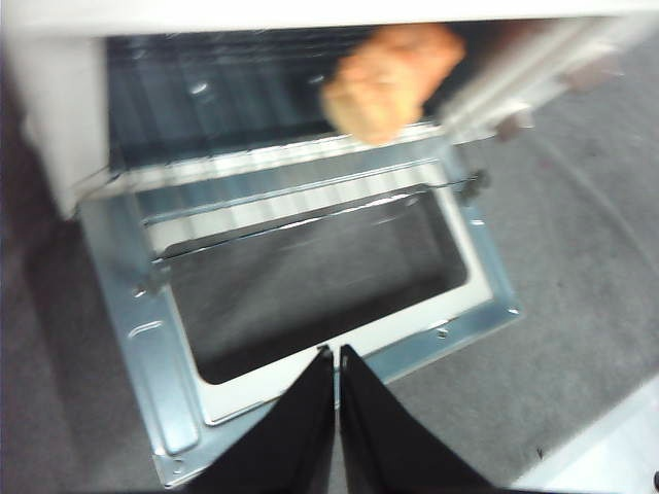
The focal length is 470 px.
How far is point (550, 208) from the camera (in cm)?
48.8
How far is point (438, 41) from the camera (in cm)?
29.0
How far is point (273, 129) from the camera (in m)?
0.349
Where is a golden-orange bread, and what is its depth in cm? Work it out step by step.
Pixel: (378, 90)
Edge pixels: (354, 51), (424, 101)
Size in the image = √((424 - 354)² + (101 - 51)²) = 86 px
Actual size ≈ 5.7 cm
Depth = focal length × actual size / size in the image = 470 × 5.7 / 86 = 31.2 cm
